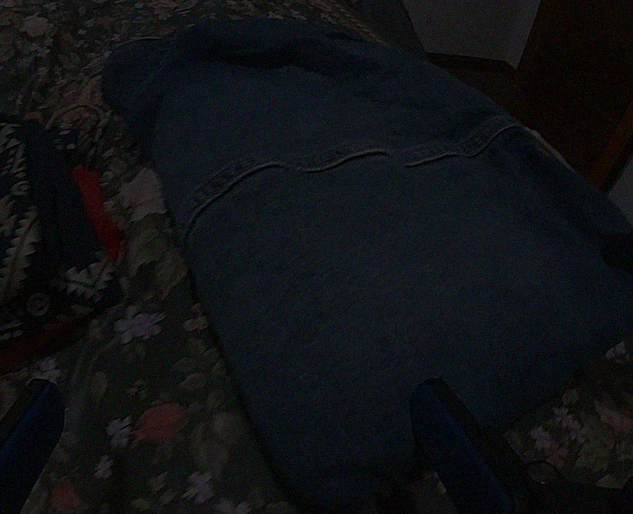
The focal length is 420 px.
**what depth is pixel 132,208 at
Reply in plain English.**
Estimated at 24.8 cm.

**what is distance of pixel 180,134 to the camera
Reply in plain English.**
I'd estimate 20.5 cm.

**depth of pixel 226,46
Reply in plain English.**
23.7 cm or so.

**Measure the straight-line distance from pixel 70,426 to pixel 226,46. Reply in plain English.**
Roughly 23.7 cm.

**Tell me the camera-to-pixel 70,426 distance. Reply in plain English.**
About 16.4 cm from the camera.

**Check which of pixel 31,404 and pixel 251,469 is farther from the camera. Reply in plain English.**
That's pixel 251,469.

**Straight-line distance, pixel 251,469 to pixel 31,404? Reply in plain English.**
It comes to 9.4 cm.

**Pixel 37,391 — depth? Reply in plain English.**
Somewhere near 8.2 cm.

